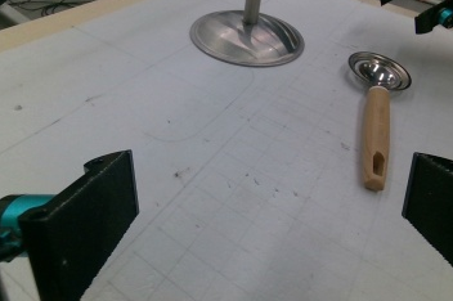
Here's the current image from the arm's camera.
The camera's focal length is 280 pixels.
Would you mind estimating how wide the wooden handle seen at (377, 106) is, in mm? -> Something like 22 mm.
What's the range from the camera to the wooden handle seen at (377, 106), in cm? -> Looks like 27.0 cm.
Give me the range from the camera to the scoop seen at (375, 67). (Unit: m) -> 0.336 m or so.
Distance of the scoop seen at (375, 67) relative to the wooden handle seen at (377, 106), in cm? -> About 9.2 cm apart.
